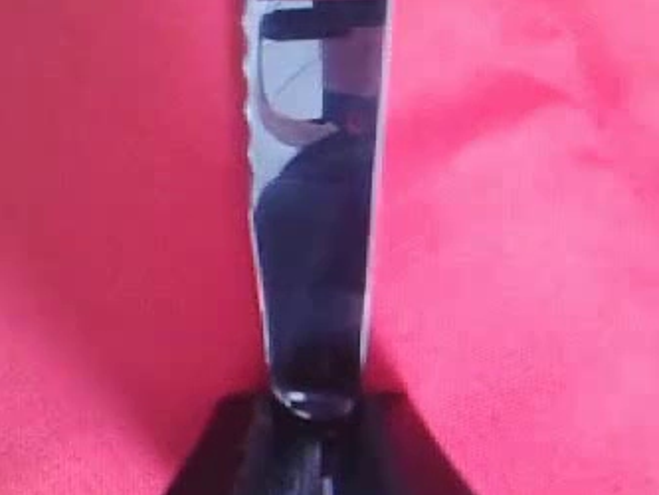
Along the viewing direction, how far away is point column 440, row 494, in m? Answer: I'd estimate 0.093 m.
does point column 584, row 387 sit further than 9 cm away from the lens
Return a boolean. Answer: True
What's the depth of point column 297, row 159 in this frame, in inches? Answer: Point column 297, row 159 sits about 4.3 in away.
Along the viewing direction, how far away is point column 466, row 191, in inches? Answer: I'd say 4.4 in.
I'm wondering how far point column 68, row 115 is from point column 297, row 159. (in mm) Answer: It comes to 27 mm.
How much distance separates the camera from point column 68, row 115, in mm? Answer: It's about 110 mm away.
